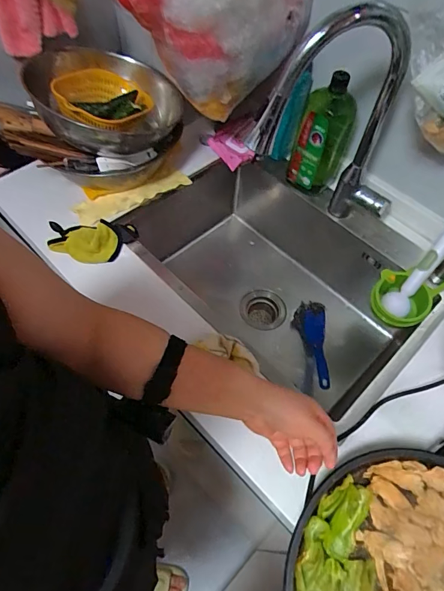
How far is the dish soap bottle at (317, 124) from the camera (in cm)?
79.4
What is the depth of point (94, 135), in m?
0.761
